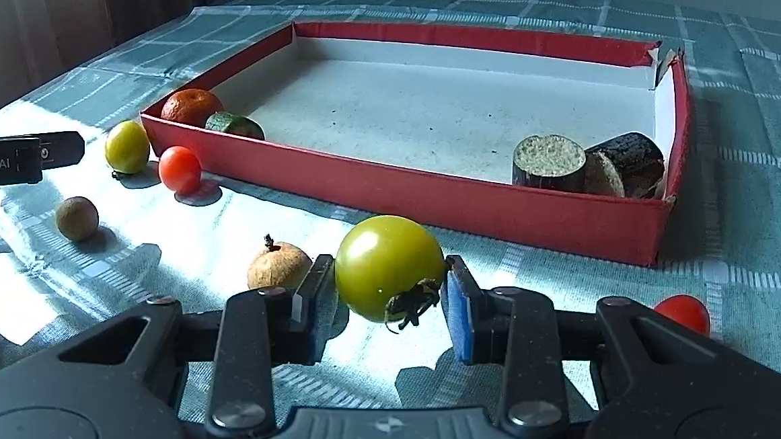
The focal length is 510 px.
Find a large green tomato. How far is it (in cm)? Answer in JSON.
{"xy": [391, 267], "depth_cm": 12.7}
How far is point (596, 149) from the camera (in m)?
0.217
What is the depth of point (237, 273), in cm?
22.0
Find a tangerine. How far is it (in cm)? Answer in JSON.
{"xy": [190, 107], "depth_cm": 31.0}
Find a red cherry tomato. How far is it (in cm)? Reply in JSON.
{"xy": [180, 168], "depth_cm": 27.7}
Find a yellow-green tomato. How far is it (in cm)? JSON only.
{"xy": [126, 146], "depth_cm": 29.9}
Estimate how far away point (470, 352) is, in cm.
9.2
